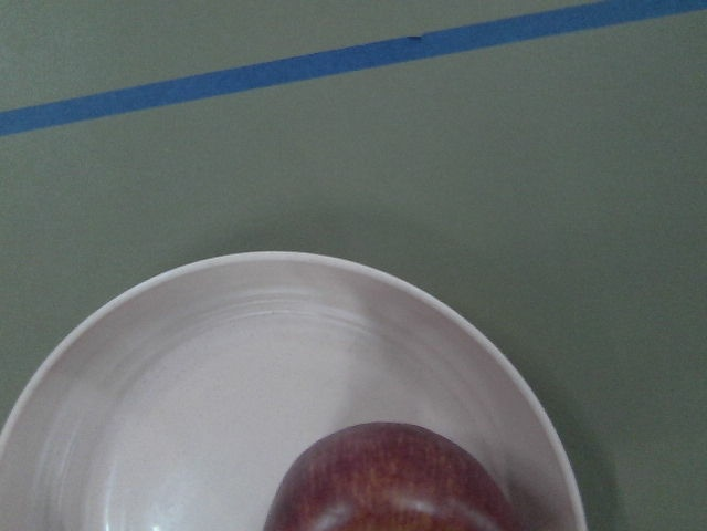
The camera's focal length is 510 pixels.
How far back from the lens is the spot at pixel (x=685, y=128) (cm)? approx. 19 centimetres
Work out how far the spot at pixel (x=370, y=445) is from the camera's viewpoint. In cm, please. approx. 14 centimetres
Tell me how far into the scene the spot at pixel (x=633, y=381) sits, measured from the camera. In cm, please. approx. 19 centimetres
